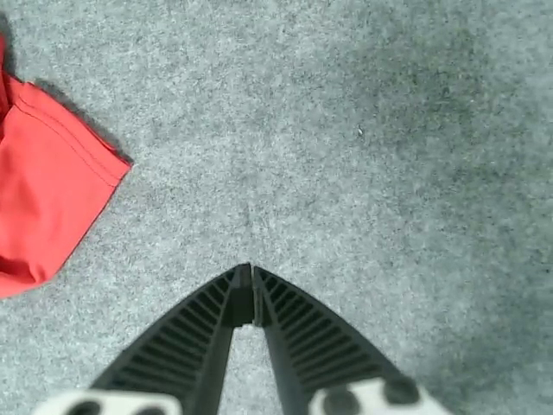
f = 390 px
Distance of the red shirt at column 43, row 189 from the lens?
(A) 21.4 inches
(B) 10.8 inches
B
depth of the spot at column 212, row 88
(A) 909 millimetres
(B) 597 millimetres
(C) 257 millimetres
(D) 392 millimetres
C
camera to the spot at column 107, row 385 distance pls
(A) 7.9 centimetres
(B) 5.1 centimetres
A
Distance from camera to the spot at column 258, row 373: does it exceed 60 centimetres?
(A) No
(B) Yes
A
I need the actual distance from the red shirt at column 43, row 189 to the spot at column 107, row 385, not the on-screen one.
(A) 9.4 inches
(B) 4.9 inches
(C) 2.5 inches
A
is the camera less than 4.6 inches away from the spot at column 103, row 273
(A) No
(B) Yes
A
